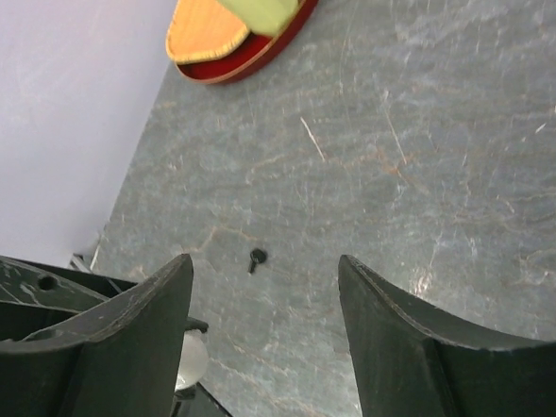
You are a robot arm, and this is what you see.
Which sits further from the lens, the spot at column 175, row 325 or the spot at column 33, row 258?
the spot at column 33, row 258
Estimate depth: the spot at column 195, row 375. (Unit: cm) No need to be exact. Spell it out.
sixteen centimetres
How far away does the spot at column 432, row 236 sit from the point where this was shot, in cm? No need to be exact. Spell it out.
thirty-one centimetres
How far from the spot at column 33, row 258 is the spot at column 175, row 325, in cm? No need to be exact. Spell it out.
sixty-seven centimetres
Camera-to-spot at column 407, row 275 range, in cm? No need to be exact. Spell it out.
thirty-two centimetres
